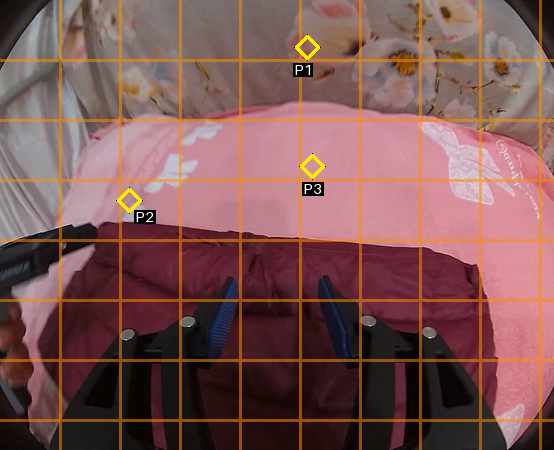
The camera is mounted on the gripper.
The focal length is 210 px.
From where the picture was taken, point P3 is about 33.6cm away.
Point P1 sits 32.7cm from the camera.
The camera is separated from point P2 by 36.3cm.
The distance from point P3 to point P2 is 36.6cm.
